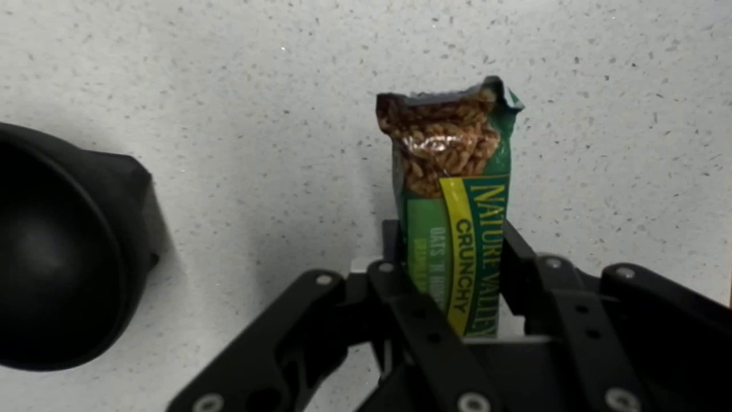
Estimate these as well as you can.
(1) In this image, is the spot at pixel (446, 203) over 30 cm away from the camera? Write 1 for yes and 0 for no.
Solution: 0
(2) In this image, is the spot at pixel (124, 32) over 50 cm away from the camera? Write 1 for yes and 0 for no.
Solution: 0
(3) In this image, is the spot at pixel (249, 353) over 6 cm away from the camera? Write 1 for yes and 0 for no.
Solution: 1
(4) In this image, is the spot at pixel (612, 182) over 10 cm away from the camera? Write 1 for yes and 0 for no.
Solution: 1
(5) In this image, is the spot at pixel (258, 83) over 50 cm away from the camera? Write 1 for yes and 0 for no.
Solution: 0
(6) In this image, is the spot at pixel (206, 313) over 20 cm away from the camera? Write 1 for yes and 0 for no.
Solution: 1
